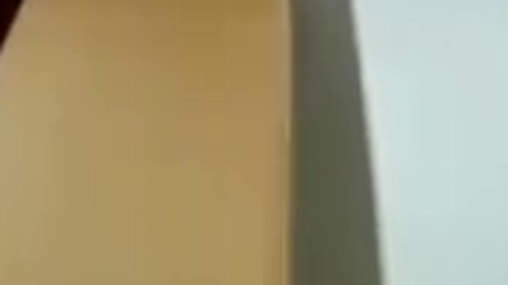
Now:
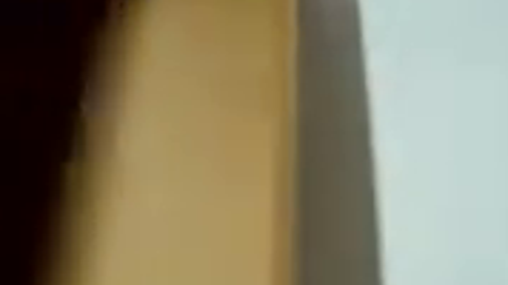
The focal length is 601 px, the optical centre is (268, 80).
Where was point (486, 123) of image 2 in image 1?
[480, 125]
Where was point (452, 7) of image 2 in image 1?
[444, 10]
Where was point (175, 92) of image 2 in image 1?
[170, 100]
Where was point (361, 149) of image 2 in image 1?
[355, 153]
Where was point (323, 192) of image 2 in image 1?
[319, 197]
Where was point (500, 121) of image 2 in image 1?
[494, 122]
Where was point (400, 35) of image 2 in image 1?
[393, 39]
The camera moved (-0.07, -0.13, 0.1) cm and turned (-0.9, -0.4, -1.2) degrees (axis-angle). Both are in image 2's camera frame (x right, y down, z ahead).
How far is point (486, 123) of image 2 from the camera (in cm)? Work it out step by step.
Match in image 1: (480, 125)
Lens distortion: too large to triangulate
Estimated depth ≈ 23.6 cm
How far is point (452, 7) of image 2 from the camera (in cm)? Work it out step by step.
Match in image 1: (444, 10)
Lens distortion: too large to triangulate
Estimated depth ≈ 28.6 cm
